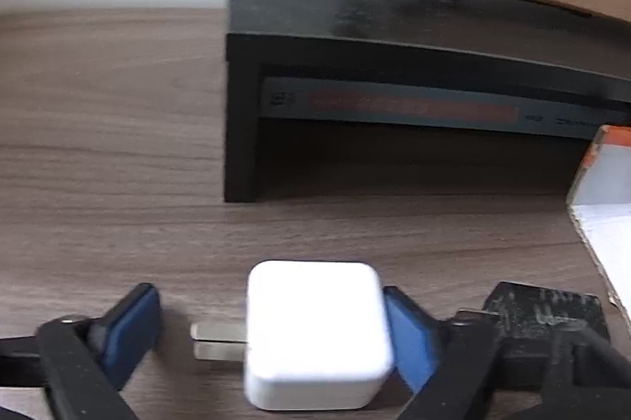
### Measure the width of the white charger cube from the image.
3.9 cm

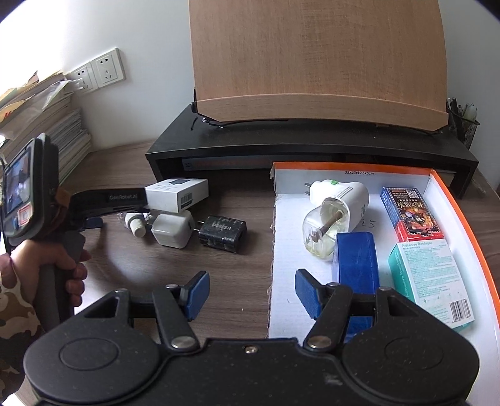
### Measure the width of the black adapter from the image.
4.7 cm

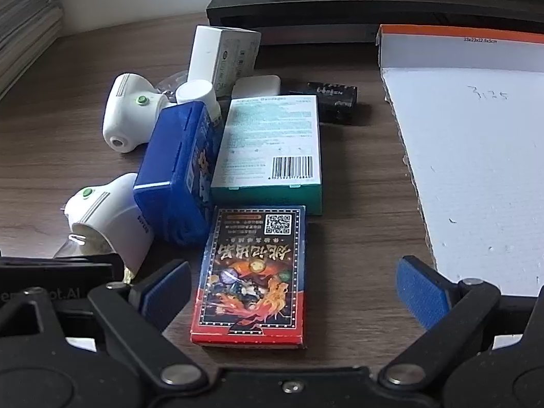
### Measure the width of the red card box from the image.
5.7 cm

